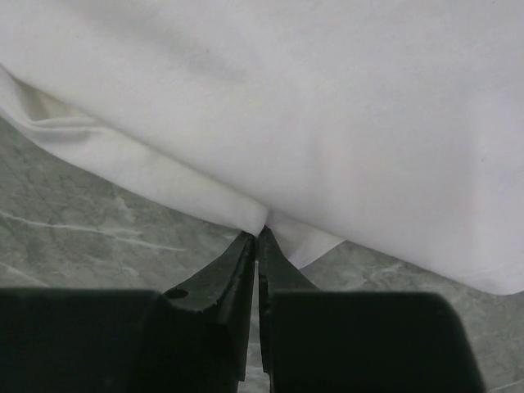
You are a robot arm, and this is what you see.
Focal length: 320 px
Horizontal alignment with the white cloth at pixel x=363, y=122 requires moving which way, left or right? Answer: Right.
What is the depth gap between the gripper fingertips and the white cloth at pixel x=363, y=122, along the approach direction only? Answer: About 26 mm.
